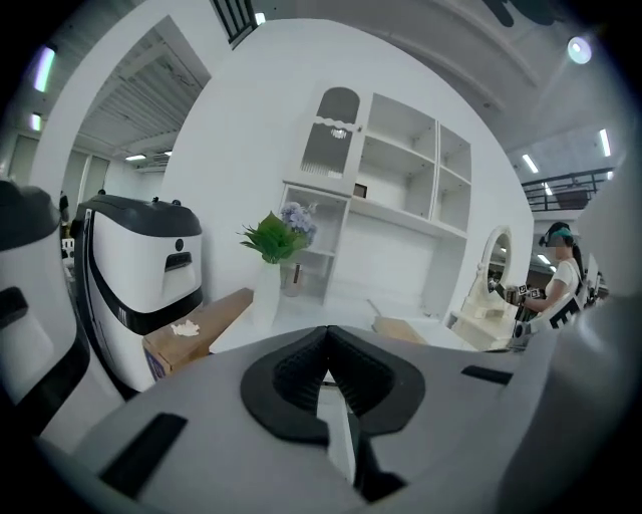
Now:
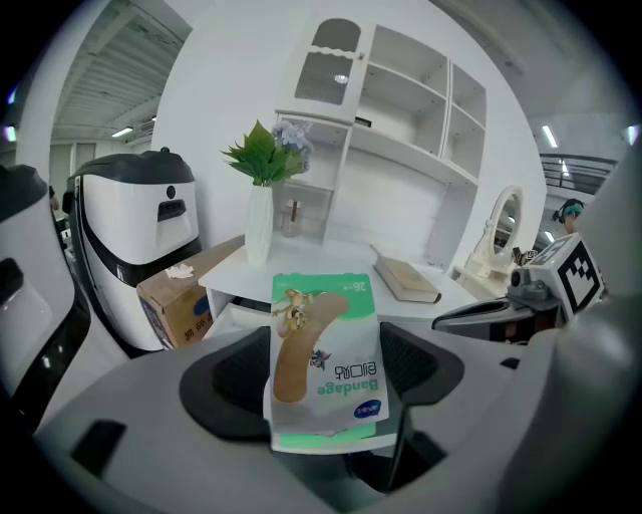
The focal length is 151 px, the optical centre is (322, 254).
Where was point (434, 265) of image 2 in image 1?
[431, 316]
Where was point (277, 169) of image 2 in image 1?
[286, 249]
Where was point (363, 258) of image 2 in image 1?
[362, 313]
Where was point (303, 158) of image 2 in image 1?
[309, 238]
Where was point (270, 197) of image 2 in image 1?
[278, 270]
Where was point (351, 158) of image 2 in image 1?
[350, 221]
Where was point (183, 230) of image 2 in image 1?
[187, 281]
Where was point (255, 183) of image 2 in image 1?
[264, 258]
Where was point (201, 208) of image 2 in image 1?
[205, 258]
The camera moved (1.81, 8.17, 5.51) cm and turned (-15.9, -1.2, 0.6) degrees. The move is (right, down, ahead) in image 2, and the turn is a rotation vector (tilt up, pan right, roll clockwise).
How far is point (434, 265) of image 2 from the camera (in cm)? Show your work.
Match in image 1: (431, 316)
Lens distortion: too large to triangulate
Estimated depth: about 77.0 cm
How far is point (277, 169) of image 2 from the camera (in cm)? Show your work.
Match in image 1: (286, 249)
Lens distortion: too large to triangulate
Estimated depth: about 31.8 cm
